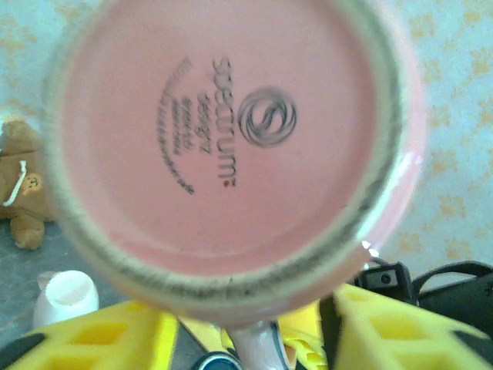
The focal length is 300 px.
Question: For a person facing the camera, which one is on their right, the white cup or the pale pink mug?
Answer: the white cup

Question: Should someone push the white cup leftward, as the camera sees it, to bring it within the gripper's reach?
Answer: no

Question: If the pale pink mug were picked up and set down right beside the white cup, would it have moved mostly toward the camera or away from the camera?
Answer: away from the camera

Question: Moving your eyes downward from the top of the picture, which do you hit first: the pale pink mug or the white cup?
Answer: the pale pink mug

